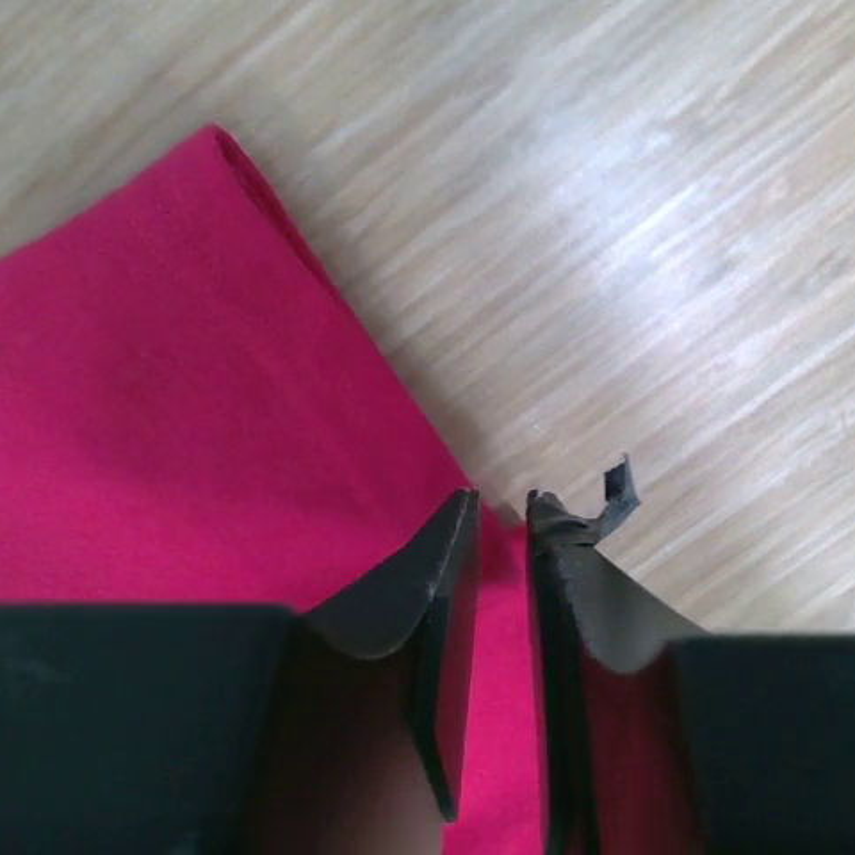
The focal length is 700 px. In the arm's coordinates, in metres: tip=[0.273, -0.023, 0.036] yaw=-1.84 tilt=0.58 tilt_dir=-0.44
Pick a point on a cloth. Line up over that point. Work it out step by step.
Cloth: at (177, 423)
Spot straight below the gripper: (491, 466)
Offset right in the image ≈ -0.073 m
Offset up in the image ≈ 0.015 m
Image right, in the arm's axes = (cos(yaw), sin(yaw)) = (cos(-1.84), sin(-1.84)) = (-0.266, -0.964)
Image up, in the arm's axes = (-sin(yaw), cos(yaw)) = (0.964, -0.266)
Move = offset right × image right + offset up × image up = -0.073 × (-0.266, -0.964) + 0.015 × (0.964, -0.266) = (0.034, 0.066) m
Goal = tip + move = (0.273, -0.023) + (0.034, 0.066) = (0.307, 0.043) m
Distance to move = √(0.034² + 0.066²) = 0.074 m
Lined up already (within 0.02 m)? 0.074 ≥ 0.02, so no
